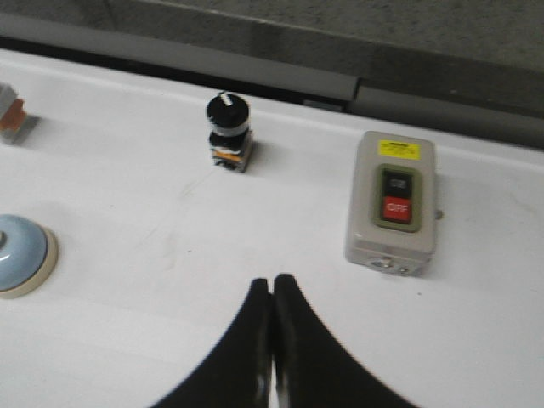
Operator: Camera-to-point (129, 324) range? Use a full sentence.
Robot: Seen from the camera, point (129, 324) lies at a depth of 30.8 centimetres.
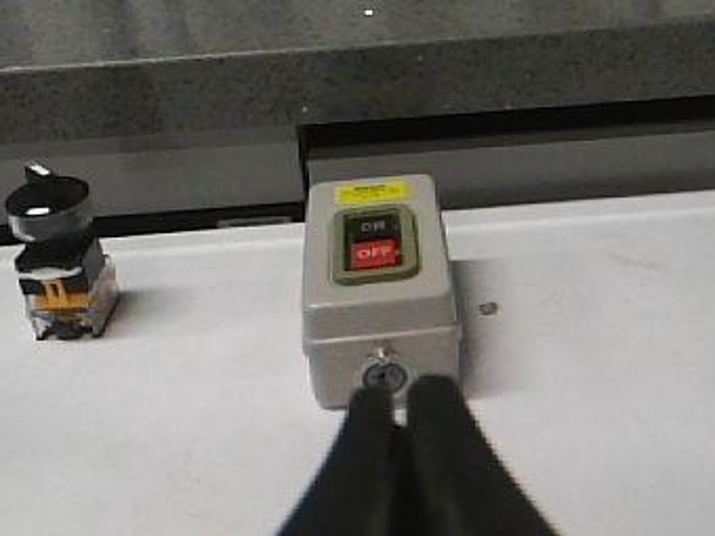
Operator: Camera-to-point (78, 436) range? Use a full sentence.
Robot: Seen from the camera, point (78, 436) lies at a depth of 40.8 centimetres.
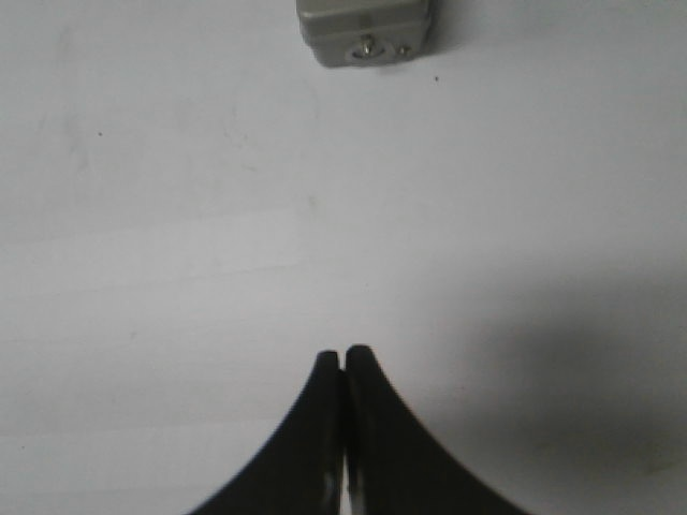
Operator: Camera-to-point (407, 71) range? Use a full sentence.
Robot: Seen from the camera, point (407, 71) lies at a depth of 27.5 centimetres.
